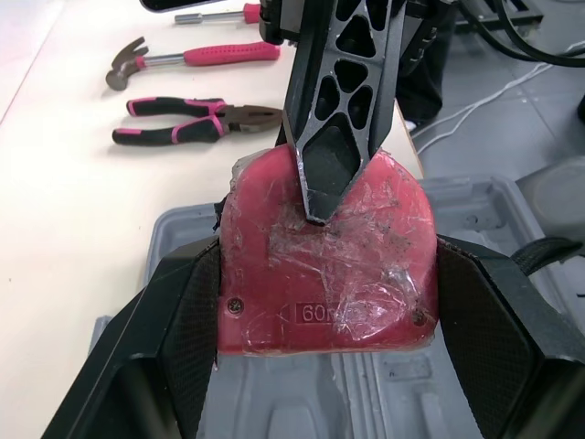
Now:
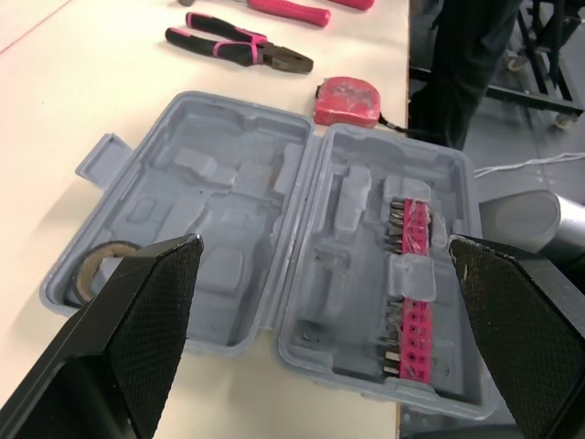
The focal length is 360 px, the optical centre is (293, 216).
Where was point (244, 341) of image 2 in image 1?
out of view
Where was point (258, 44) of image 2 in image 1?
[217, 113]
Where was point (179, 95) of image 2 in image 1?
[159, 220]
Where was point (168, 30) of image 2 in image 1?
[114, 133]
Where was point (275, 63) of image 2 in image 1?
[245, 129]
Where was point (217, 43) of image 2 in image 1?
[173, 129]
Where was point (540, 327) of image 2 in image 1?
on the gripper
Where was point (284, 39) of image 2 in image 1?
[241, 92]
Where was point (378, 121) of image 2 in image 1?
hidden
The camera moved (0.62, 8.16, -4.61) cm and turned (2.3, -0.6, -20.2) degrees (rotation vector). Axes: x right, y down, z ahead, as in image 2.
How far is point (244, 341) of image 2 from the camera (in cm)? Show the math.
In image 1: out of view, so can't triangulate
Depth ≈ 18.7 cm
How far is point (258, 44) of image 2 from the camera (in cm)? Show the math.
In image 1: (217, 113)
Lens distortion: small
Corrected for the turn = (217, 113) rotated by (-2.3, 0.6, 20.2) degrees = (259, 109)
Shift in y = 109 − 44 = 65 px
Pixels from centre = 109 − 216 = -107 px
Depth = (focal length × move down − pixels from centre × move ahead) ÷ shift = (360 × 8.16 − (-107) × (-4.61)) ÷ 65 = (2937.6 − 493.27) ÷ 65 = 2444.33 ÷ 65 = 37.6 cm
